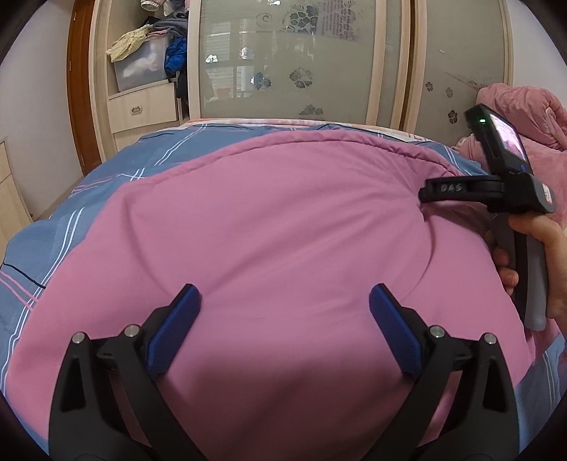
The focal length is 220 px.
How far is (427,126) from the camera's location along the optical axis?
0.86 metres

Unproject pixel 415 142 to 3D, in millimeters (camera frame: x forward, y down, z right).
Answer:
(725, -342, 537)

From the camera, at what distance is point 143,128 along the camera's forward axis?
0.89 meters

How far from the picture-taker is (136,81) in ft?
2.44

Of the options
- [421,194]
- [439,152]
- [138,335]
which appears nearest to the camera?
[138,335]

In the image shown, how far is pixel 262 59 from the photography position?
69.9 centimetres

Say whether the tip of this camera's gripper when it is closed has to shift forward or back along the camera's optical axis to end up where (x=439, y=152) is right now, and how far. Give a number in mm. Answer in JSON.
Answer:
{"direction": "forward", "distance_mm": 495}

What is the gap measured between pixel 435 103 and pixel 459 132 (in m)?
0.27

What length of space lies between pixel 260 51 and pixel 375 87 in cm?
51.2

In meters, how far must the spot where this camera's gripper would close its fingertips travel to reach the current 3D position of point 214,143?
0.49

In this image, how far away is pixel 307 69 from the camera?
28.84 inches

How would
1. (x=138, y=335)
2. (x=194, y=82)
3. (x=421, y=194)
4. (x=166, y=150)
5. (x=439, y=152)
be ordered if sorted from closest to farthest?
(x=138, y=335)
(x=421, y=194)
(x=166, y=150)
(x=439, y=152)
(x=194, y=82)

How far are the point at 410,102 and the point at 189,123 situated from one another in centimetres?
101.8

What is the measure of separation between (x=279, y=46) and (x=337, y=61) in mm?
248

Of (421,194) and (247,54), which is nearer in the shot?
(421,194)

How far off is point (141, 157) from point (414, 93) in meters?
1.13

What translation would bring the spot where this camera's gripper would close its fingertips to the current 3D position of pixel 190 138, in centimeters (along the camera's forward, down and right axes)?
(42.9, -29.1, -27.0)

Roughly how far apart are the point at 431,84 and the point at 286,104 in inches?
29.08

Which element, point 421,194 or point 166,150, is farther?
point 166,150

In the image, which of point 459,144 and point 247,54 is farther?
point 459,144

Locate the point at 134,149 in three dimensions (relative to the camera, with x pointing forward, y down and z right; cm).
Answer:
(53.3, -23.7, -46.6)

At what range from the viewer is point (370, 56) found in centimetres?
67.1

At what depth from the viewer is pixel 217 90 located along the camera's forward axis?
77.5cm

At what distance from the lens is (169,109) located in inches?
33.36

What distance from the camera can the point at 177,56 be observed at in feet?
2.16

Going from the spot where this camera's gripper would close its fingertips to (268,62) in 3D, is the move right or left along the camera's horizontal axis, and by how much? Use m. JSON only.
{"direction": "left", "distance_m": 0.062}

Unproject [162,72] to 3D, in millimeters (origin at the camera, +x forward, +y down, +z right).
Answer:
(730, -738, -581)
